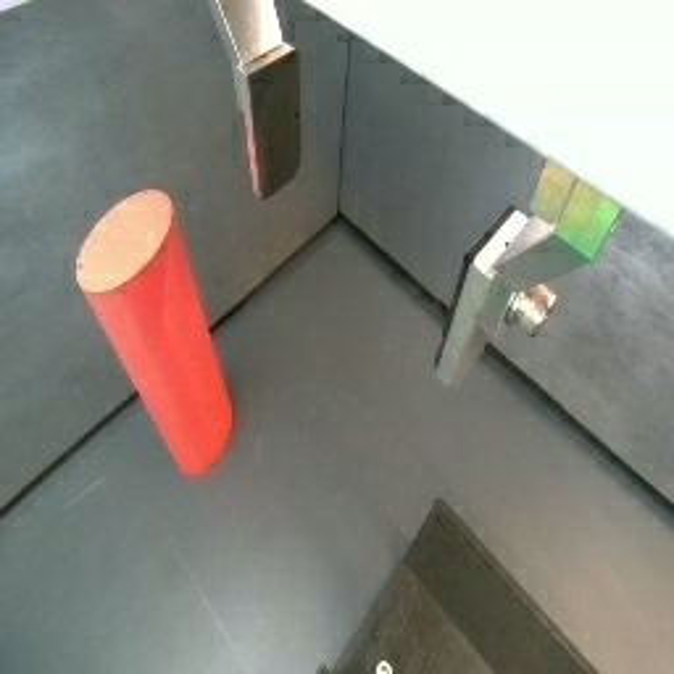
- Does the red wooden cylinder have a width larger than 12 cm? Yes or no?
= no
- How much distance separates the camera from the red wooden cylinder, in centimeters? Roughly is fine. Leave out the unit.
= 18
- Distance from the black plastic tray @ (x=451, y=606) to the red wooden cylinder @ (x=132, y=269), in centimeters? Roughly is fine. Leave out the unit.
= 23
